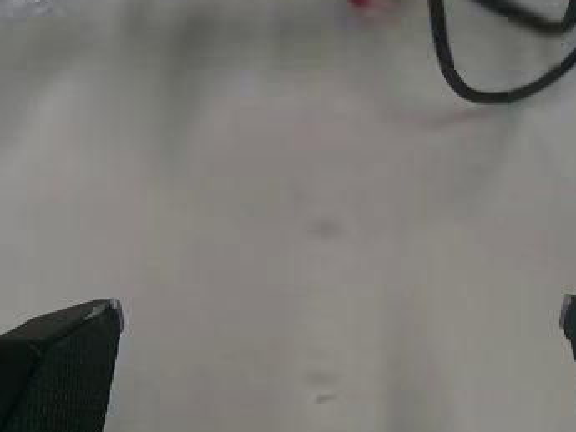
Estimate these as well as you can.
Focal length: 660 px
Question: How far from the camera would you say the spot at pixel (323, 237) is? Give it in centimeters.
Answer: 22.4 cm.

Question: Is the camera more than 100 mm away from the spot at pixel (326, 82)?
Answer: Yes

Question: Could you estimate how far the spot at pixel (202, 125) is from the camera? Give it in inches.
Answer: It's about 10.6 in away.

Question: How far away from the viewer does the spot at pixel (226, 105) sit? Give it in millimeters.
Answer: The camera is 277 mm from the spot at pixel (226, 105).

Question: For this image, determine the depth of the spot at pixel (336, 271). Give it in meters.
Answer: Its depth is about 0.213 m.

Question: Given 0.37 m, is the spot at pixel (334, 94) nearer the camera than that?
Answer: Yes

